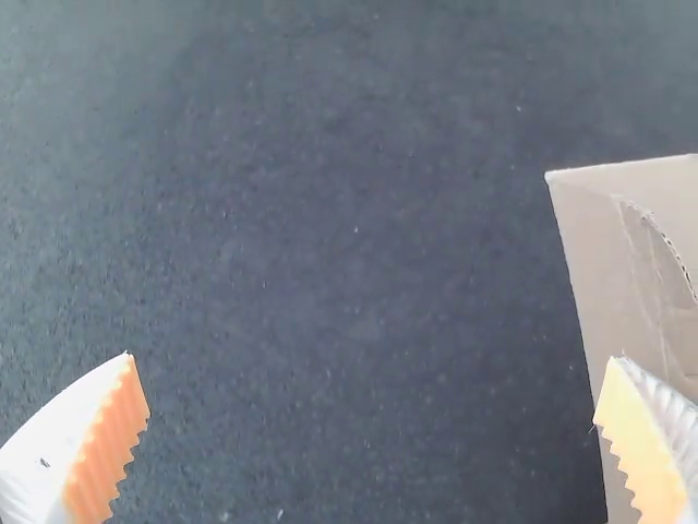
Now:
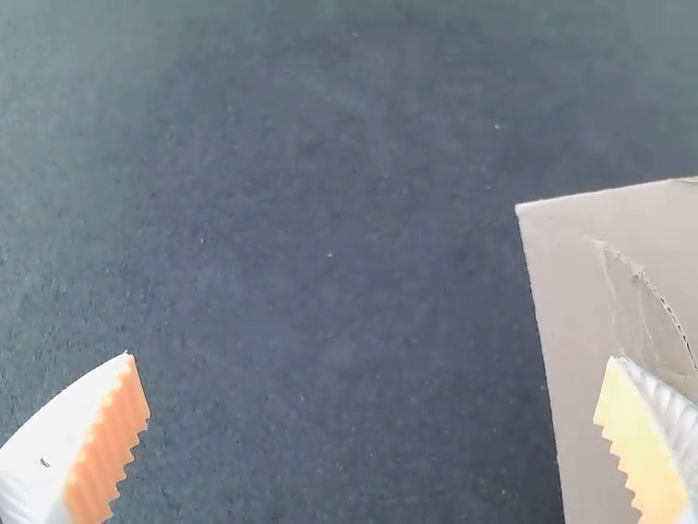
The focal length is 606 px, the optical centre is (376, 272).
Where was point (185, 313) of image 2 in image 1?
[207, 288]
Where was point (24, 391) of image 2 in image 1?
[35, 368]
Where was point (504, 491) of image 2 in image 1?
[533, 473]
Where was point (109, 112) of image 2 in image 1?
[127, 88]
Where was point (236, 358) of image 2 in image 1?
[260, 333]
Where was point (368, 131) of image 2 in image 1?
[391, 110]
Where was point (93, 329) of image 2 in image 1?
[109, 303]
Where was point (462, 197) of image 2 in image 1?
[487, 176]
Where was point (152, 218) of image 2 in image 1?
[172, 192]
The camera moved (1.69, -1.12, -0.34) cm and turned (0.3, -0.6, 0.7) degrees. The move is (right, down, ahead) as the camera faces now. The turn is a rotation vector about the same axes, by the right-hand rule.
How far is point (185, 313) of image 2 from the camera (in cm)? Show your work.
Same point in image 1: (207, 288)
Lens distortion: too large to triangulate
Depth ≈ 30.2 cm
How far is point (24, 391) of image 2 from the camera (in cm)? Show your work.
Same point in image 1: (35, 368)
Lens distortion: too large to triangulate
Depth ≈ 27.3 cm
